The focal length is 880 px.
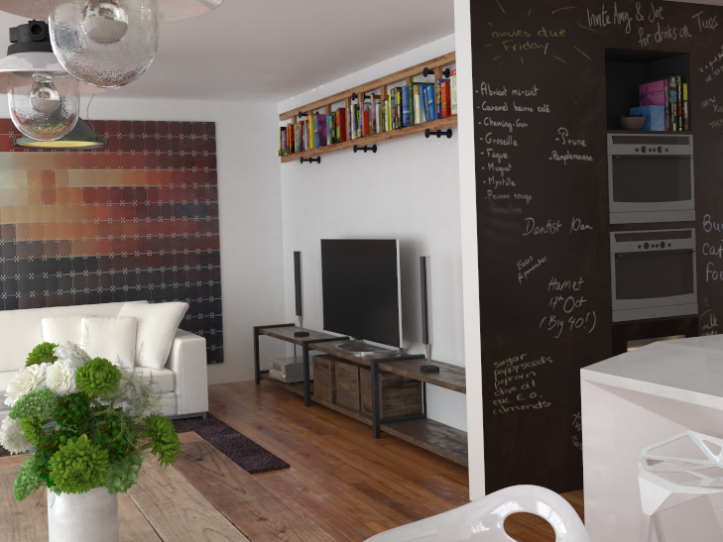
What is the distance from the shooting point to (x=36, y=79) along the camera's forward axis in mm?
1999

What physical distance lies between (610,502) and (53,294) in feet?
17.8

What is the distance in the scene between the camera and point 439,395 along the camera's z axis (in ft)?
18.6

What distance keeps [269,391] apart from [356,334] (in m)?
1.43

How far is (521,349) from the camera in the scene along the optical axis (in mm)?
4325

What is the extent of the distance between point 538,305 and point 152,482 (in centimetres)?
255

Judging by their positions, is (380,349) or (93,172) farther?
(93,172)

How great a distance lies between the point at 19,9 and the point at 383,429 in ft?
14.8

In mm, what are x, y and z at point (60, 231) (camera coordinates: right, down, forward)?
(-2479, -326, 7145)

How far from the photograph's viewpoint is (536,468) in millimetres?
4388

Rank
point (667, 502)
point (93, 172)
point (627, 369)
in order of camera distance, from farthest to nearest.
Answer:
point (93, 172), point (627, 369), point (667, 502)

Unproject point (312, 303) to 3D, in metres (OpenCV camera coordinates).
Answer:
(-0.41, 0.28, 7.46)

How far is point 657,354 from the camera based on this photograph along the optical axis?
310 centimetres

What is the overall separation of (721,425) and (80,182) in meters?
5.87

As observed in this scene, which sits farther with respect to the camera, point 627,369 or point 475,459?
point 475,459

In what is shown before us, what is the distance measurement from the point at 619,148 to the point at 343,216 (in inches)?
107

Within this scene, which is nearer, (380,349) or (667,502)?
(667,502)

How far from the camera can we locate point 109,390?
1610 mm

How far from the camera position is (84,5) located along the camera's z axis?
1253 millimetres

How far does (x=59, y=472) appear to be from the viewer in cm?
157

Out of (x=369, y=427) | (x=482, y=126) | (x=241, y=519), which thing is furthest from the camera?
(x=369, y=427)

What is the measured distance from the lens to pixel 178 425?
6109mm

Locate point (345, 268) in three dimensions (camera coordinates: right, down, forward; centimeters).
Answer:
(-12, -2, 637)
